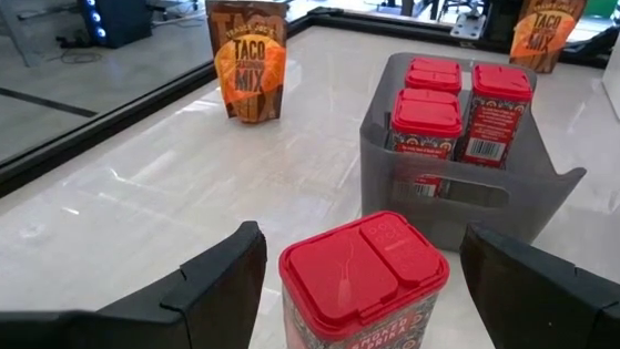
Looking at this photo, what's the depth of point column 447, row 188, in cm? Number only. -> 23.1
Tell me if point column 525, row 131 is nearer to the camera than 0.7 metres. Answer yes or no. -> Yes.
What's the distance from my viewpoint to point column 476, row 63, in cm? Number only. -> 34.8
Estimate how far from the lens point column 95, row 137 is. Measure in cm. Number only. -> 38.2
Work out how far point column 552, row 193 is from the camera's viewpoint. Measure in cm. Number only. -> 20.8
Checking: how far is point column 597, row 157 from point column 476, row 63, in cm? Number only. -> 19.6
